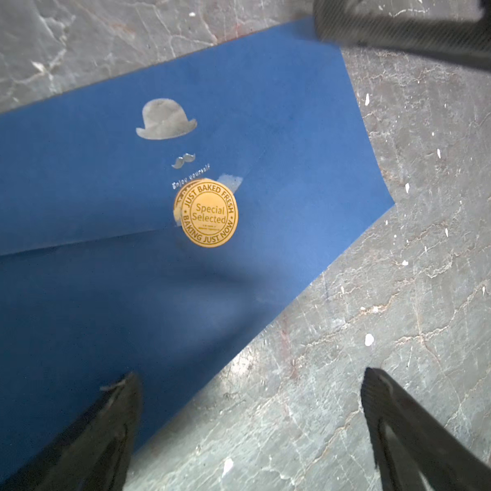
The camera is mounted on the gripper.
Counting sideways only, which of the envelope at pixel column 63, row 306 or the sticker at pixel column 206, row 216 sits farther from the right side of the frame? the envelope
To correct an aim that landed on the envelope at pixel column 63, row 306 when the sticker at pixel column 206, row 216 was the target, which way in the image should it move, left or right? right
